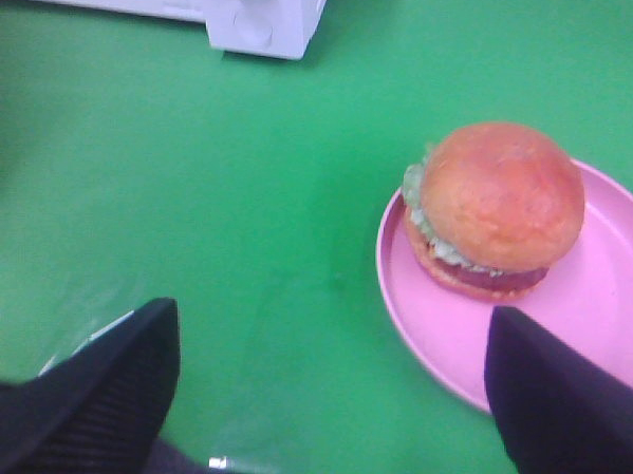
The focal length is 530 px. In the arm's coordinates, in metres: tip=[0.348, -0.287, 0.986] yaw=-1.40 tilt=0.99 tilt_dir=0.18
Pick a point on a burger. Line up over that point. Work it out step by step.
Burger: pixel (494, 198)
Going straight down, the gripper lands: below the picture
Gap right in the picture ≈ 0.089 m
Gap up in the picture ≈ 0.130 m
Picture right, in the arm's axes = (cos(yaw), sin(yaw)) = (cos(-1.40), sin(-1.40)) = (0.170, -0.985)
Picture up, in the arm's axes = (-sin(yaw), cos(yaw)) = (0.985, 0.170)
Move = gap right · picture right + gap up · picture up = 0.089 · (0.170, -0.985) + 0.130 · (0.985, 0.170) = (0.143, -0.066) m
New position = tip + move = (0.348, -0.287) + (0.143, -0.066) = (0.491, -0.353) m
Distance to move = √(0.143² + (-0.066)²) = 0.157 m
Lined up to begin with (within 0.02 m)? 0.157 ≥ 0.02, so no
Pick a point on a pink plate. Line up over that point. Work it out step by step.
Pink plate: pixel (607, 299)
Going straight down, the gripper lands: below the picture
Gap right in the picture ≈ 0.183 m
Gap up in the picture ≈ 0.110 m
Picture right, in the arm's axes = (cos(yaw), sin(yaw)) = (cos(-1.40), sin(-1.40)) = (0.170, -0.985)
Picture up, in the arm's axes = (-sin(yaw), cos(yaw)) = (0.985, 0.170)
Move = gap right · picture right + gap up · picture up = 0.183 · (0.170, -0.985) + 0.110 · (0.985, 0.170) = (0.139, -0.162) m
New position = tip + move = (0.348, -0.287) + (0.139, -0.162) = (0.487, -0.449) m
Distance to move = √(0.139² + (-0.162)²) = 0.213 m
Lined up to begin with (within 0.02 m)? 0.213 ≥ 0.02, so no
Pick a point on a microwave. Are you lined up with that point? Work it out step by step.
Microwave: pixel (255, 10)
Going straight down, the gripper lands: below the picture
Gap right in the picture ≈ -0.068 m
Gap up in the picture ≈ 0.358 m
Picture right, in the arm's axes = (cos(yaw), sin(yaw)) = (cos(-1.40), sin(-1.40)) = (0.170, -0.985)
Picture up, in the arm's axes = (-sin(yaw), cos(yaw)) = (0.985, 0.170)
Move = gap right · picture right + gap up · picture up = -0.068 · (0.170, -0.985) + 0.358 · (0.985, 0.170) = (0.341, 0.128) m
New position = tip + move = (0.348, -0.287) + (0.341, 0.128) = (0.689, -0.159) m
Distance to move = √(0.341² + 0.128²) = 0.364 m
Lined up (within 0.02 m)? 0.364 ≥ 0.02, so no
